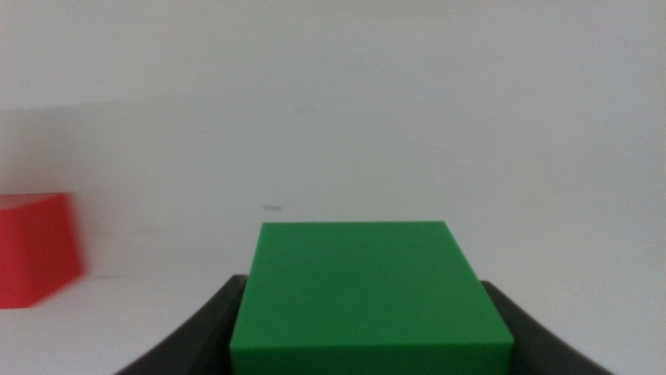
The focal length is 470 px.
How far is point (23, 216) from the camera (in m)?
0.237
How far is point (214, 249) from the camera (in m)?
0.281
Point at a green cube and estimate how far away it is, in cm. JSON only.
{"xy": [366, 303], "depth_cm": 9.7}
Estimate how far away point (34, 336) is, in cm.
29.6
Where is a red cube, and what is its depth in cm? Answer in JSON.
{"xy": [40, 255], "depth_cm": 24.5}
